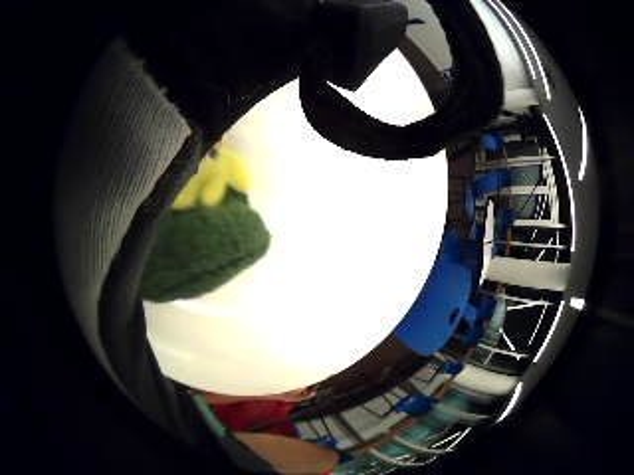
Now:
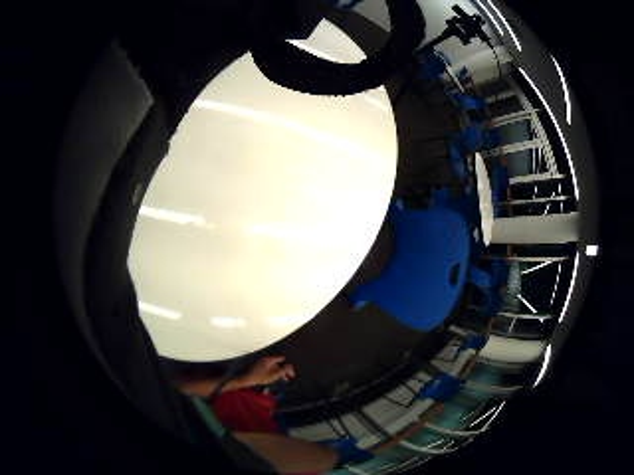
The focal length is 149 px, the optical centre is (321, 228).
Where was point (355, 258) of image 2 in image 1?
[402, 315]
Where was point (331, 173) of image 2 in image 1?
[409, 261]
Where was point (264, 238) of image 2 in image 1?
[363, 314]
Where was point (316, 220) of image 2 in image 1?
[393, 297]
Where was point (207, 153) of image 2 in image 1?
[338, 251]
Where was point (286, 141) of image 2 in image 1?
[393, 240]
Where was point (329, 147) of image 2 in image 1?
[413, 240]
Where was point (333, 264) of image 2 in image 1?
[391, 321]
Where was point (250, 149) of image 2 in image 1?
[371, 249]
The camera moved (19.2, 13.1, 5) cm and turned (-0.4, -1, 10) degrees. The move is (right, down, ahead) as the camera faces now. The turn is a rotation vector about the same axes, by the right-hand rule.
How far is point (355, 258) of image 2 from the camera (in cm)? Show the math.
In image 1: (402, 315)
Lens distortion: too large to triangulate
Depth ≈ 28.0 cm
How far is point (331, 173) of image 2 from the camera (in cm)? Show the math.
In image 1: (409, 261)
Lens distortion: too large to triangulate
Depth ≈ 24.5 cm
